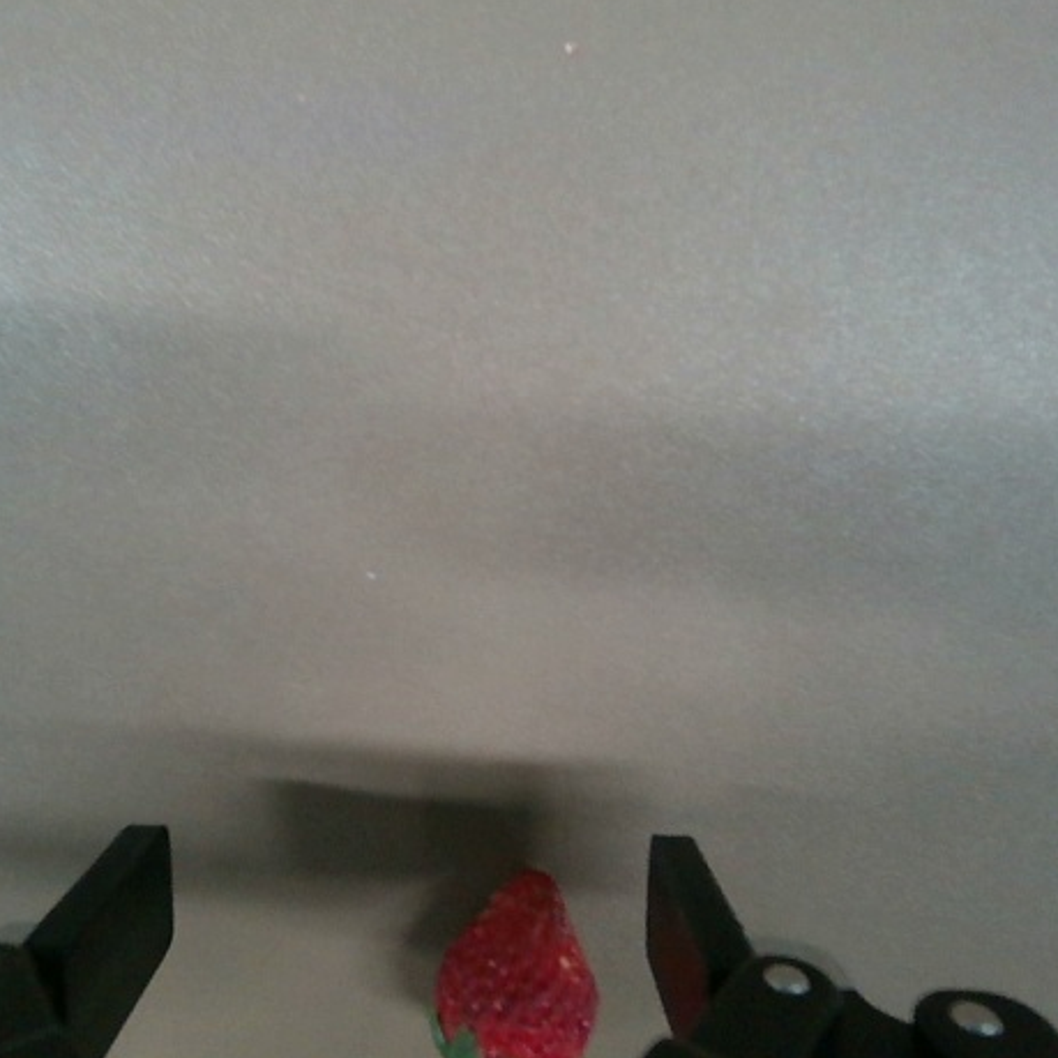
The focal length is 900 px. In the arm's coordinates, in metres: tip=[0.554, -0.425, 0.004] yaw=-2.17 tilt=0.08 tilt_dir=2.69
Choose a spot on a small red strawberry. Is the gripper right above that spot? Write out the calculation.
Small red strawberry: pixel (517, 987)
Going straight down, the gripper lands at: (412, 864)
Gap right in the picture ≈ 0.019 m
Gap up in the picture ≈ -0.011 m
Picture right, in the arm's axes = (cos(yaw), sin(yaw)) = (cos(-2.17), sin(-2.17)) = (-0.564, -0.826)
Picture up, in the arm's axes = (-sin(yaw), cos(yaw)) = (0.826, -0.564)
Move = gap right × picture right + gap up × picture up = 0.019 × (-0.564, -0.826) + (-0.011) × (0.826, -0.564) = (-0.020, -0.009) m
Target = tip + move = (0.554, -0.425) + (-0.020, -0.009) = (0.534, -0.434) m
Length of the move = √((-0.020)² + (-0.009)²) = 0.022 m
Lined up (within 0.02 m)? 0.022 ≥ 0.02, so no
